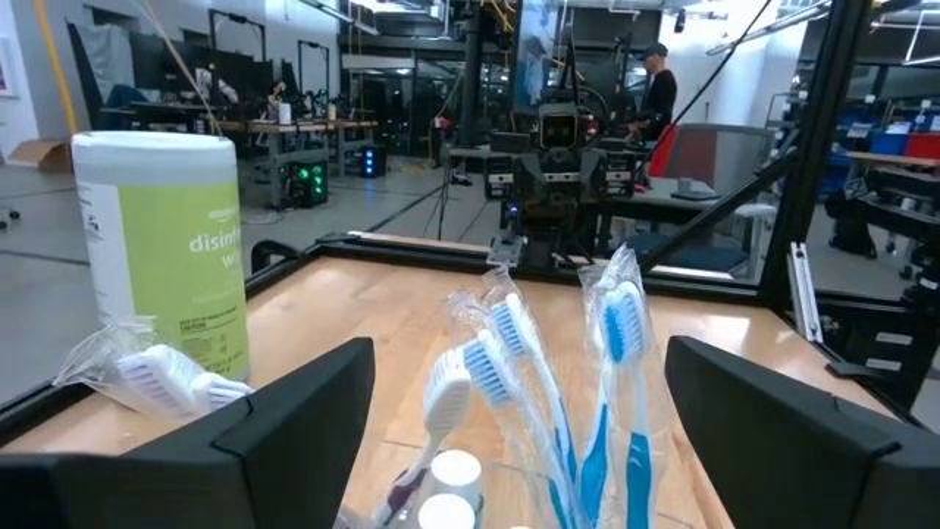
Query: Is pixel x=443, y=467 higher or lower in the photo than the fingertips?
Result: Pixel x=443, y=467 is lower in the photo.
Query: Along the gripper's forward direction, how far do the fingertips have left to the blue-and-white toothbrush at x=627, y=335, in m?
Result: Looking down the gripper's axis, the fingertips are behind the blue-and-white toothbrush at x=627, y=335 by 0.05 m.
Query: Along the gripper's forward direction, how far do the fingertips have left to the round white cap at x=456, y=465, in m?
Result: Looking down the gripper's axis, the fingertips are behind the round white cap at x=456, y=465 by 0.07 m.
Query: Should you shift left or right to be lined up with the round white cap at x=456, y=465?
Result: With respect to the fingers, the round white cap at x=456, y=465 is located on the left.
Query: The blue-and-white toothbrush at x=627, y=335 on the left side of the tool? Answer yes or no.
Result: no
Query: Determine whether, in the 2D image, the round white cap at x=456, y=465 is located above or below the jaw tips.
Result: In the 2D image, the round white cap at x=456, y=465 is below the jaw tips.
